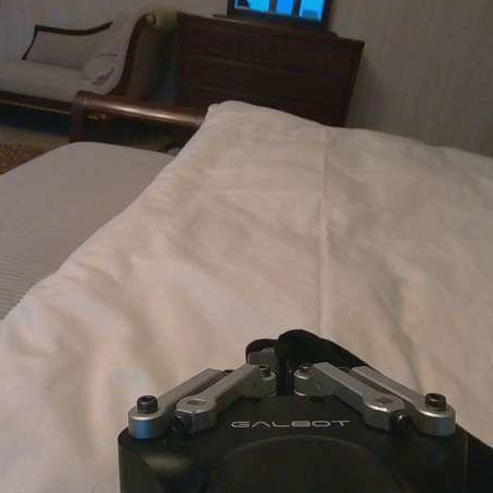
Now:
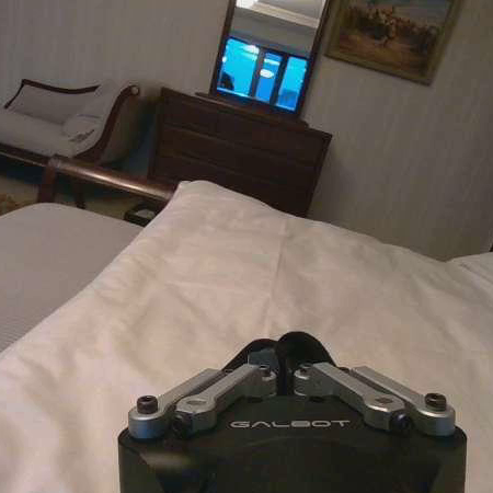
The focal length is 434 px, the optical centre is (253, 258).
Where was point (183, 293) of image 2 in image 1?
[229, 200]
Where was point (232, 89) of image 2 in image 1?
[251, 6]
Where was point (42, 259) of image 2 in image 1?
[82, 193]
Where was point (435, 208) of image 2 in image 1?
[483, 112]
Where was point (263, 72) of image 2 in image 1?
out of view
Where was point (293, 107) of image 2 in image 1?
[318, 17]
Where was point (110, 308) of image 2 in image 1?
[157, 217]
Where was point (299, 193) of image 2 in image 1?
[333, 111]
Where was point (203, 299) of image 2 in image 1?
[251, 204]
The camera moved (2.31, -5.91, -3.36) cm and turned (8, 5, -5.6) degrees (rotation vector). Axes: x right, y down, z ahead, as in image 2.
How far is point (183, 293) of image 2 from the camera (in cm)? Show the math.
Same point in image 1: (229, 200)
Lens distortion: small
Corrected for the turn = (229, 200) rotated by (-8, -5, 5.6) degrees = (194, 257)
Parallax in y = 257 - 293 = -36 px
Pixels from centre = 257 - 258 = -1 px
Depth = (focal length * move down - pixels from centre * move ahead) / parallax = (434 * (-5.91) - (-1) * (-3.36)) / (-36) = (-2564.94 - 3.36) / (-36) = -2568.3 / (-36) = 71.3 cm
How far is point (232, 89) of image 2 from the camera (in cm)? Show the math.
Same point in image 1: (251, 6)
Lens distortion: small
Corrected for the turn = (251, 6) rotated by (-8, -5, 5.6) degrees = (235, 80)
Parallax in y = 80 - 89 = -9 px, too small to triangulate
Estimated depth: about 309.0 cm
